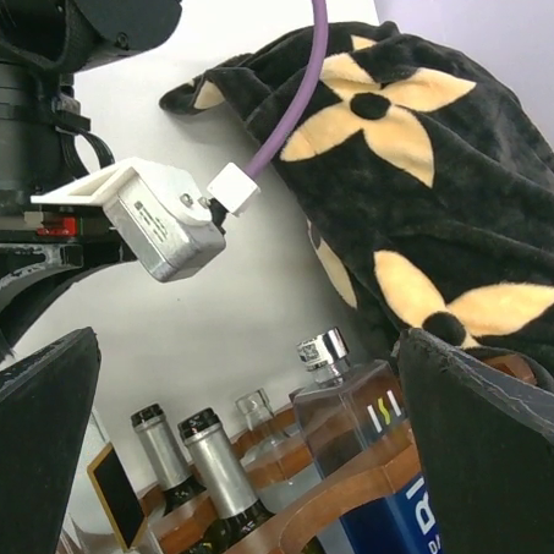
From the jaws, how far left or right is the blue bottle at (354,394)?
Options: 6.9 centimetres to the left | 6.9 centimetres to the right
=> 6.9 centimetres to the right
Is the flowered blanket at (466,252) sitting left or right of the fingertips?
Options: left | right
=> right
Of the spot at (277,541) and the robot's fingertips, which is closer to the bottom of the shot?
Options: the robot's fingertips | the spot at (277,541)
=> the spot at (277,541)
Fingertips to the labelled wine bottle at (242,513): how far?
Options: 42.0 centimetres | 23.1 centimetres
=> 23.1 centimetres
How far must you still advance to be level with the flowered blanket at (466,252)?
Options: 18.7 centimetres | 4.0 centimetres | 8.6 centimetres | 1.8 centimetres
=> 18.7 centimetres
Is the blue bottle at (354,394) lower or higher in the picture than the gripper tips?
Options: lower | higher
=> lower
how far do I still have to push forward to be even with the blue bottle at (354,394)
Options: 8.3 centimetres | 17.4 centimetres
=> 8.3 centimetres
